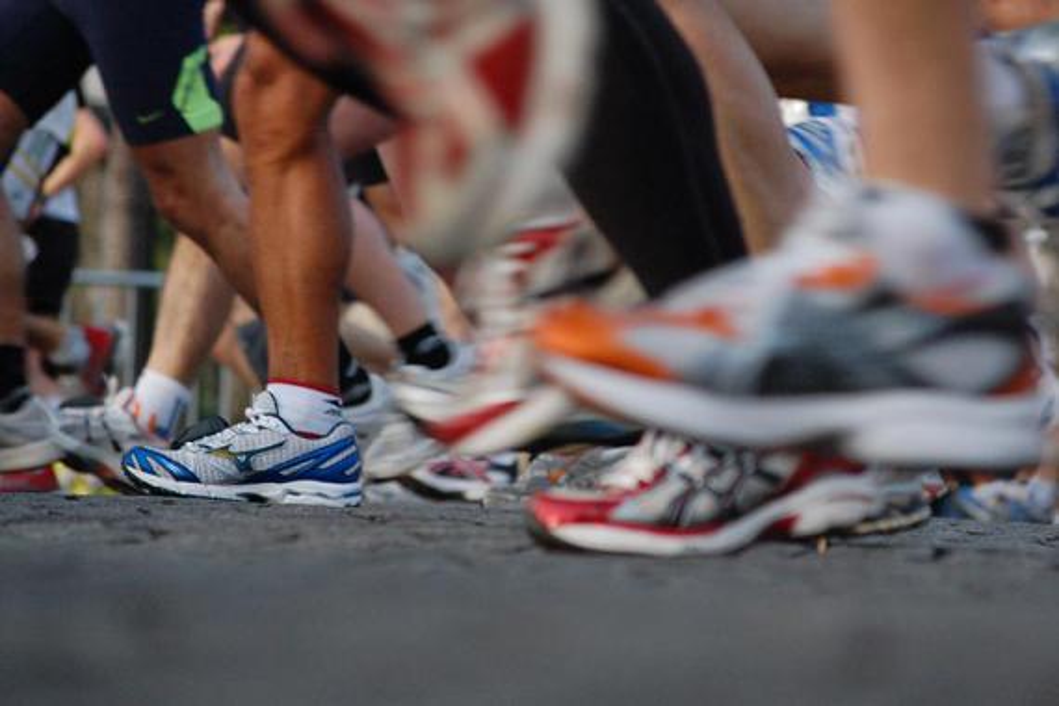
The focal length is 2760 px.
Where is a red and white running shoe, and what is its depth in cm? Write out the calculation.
Pixel: (710, 504)
Opposite edges: (528, 522), (877, 489)
Apparent size = √((877 - 528)² + (522 - 489)²) = 351 px
True size ≈ 25.1 cm
Depth = focal length · true size / apparent size = 2760 · 25.1 / 351 = 197.4 cm
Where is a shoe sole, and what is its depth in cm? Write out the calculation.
Pixel: (825, 420)
Opposite edges: (547, 372), (1041, 443)
Apparent size = √((1041 - 547)² + (443 - 372)²) = 499 px
True size ≈ 30.6 cm
Depth = focal length · true size / apparent size = 2760 · 30.6 / 499 = 169.3 cm
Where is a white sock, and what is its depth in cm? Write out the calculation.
Pixel: (305, 407)
Opposite edges: (268, 389), (337, 422)
Apparent size = √((337 - 268)² + (422 - 389)²) = 76 px
True size ≈ 8.3 cm
Depth = focal length · true size / apparent size = 2760 · 8.3 / 76 = 301.4 cm
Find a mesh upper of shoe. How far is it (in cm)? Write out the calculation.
Pixel: (851, 309)
Opposite edges: (621, 335), (1030, 283)
Apparent size = √((1030 - 621)² + (335 - 283)²) = 412 px
True size ≈ 25.7 cm
Depth = focal length · true size / apparent size = 2760 · 25.7 / 412 = 172.2 cm
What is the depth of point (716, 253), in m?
2.04
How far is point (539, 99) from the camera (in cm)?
141.7
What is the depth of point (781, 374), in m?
1.69
